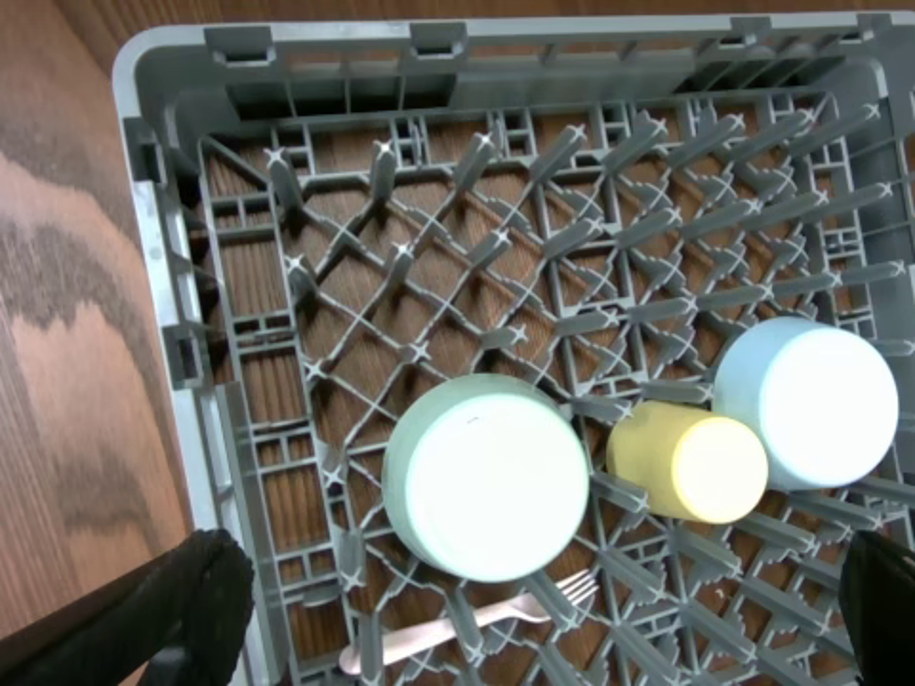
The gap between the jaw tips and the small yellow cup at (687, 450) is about 9.9 in.
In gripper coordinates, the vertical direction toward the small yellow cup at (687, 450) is down.
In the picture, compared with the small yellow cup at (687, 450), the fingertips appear lower.
